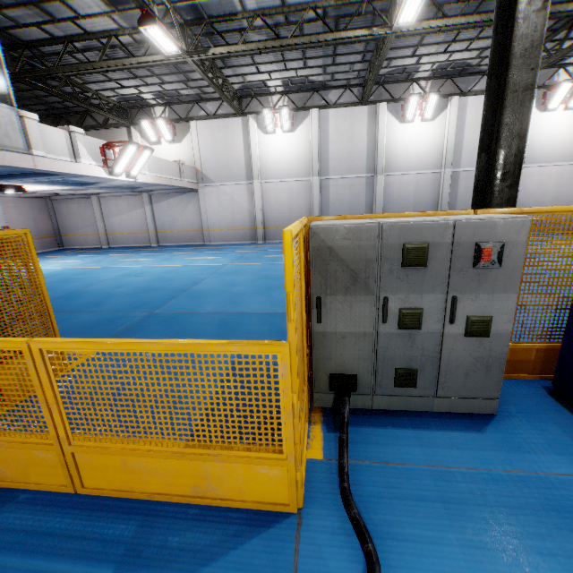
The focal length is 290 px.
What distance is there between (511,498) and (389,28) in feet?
43.4

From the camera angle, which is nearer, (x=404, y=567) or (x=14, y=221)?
(x=404, y=567)

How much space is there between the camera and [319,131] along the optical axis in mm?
17734

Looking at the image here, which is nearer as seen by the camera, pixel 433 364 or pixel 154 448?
pixel 154 448

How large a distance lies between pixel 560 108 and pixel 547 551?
75.1ft

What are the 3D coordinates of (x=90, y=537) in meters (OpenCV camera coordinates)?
(-1.51, 1.94, 2.21)

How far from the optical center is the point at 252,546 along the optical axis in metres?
2.10

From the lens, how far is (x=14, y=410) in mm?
3725

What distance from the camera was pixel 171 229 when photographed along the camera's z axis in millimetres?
20969

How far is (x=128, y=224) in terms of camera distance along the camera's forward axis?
69.7 ft

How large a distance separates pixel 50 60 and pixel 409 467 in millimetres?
19559

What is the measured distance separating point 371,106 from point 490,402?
61.2ft

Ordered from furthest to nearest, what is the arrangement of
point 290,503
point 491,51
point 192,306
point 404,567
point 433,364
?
point 192,306
point 491,51
point 433,364
point 290,503
point 404,567

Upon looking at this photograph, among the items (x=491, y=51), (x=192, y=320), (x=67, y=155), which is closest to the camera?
(x=491, y=51)

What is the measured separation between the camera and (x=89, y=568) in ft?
6.63

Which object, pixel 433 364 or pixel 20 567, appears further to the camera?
pixel 433 364

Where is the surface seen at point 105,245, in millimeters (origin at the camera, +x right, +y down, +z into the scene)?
(-13724, -3084, 21688)

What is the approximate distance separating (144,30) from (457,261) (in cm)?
1116

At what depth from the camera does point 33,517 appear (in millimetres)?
2385

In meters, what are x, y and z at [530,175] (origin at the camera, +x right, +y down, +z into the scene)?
(14.64, -6.63, 17.19)

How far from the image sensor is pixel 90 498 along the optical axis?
2.52 m

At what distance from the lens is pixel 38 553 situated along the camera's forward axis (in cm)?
212

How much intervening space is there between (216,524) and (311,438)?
117 cm
